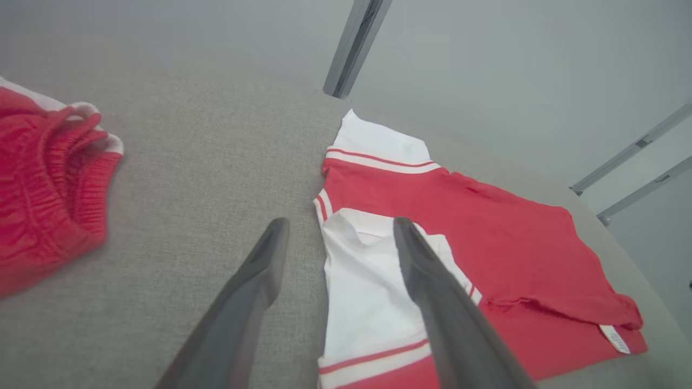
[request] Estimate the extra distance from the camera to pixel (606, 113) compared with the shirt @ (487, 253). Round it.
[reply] Just about 48 cm.
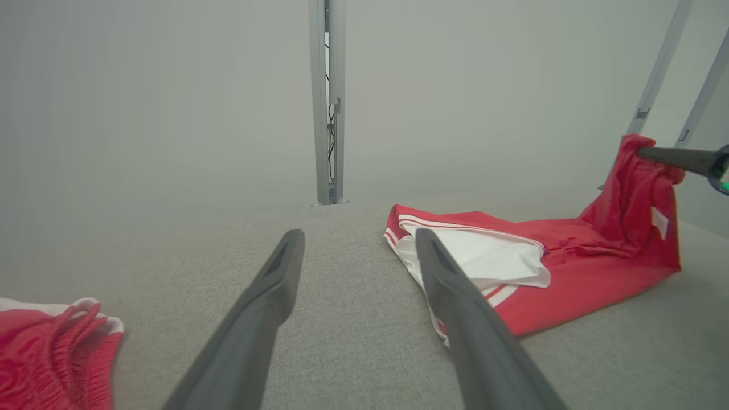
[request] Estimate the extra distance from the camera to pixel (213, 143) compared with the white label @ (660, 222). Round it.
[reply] Just about 33 cm.
